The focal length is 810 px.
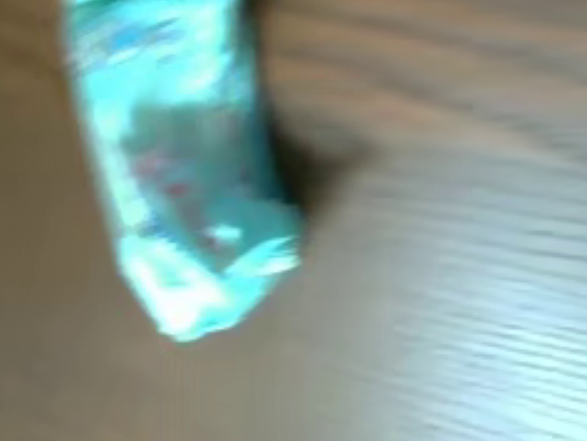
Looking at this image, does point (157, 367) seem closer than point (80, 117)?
No

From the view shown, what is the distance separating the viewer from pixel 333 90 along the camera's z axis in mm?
237

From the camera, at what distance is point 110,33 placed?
8.94 inches

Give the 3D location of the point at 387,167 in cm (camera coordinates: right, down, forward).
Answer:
(2.8, -1.6, 23.7)

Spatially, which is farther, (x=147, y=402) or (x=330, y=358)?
(x=147, y=402)

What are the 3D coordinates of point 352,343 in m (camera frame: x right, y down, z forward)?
(0.019, 0.039, 0.265)

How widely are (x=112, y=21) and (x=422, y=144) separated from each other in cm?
9.5

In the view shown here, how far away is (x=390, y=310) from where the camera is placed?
9.97 inches

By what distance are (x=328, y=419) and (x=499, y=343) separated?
0.073 metres

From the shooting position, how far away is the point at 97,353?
0.333 m

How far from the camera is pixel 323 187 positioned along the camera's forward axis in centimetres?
25.1

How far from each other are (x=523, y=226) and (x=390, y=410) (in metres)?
0.081

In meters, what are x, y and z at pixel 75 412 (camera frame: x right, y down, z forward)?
(-0.094, 0.082, 0.354)

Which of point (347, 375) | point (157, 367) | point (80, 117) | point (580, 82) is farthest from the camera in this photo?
point (157, 367)

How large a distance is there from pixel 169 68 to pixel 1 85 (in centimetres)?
12.2

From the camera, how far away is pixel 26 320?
1.152ft

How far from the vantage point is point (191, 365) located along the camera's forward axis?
0.307 m

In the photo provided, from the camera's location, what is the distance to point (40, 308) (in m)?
0.343

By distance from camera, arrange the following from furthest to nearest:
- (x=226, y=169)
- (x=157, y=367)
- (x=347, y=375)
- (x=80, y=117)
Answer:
(x=157, y=367) > (x=80, y=117) > (x=347, y=375) > (x=226, y=169)

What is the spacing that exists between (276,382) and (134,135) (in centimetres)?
10.7

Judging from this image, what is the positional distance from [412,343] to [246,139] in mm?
81

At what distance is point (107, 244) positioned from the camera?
310 mm

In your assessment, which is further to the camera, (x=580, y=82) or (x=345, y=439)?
(x=345, y=439)
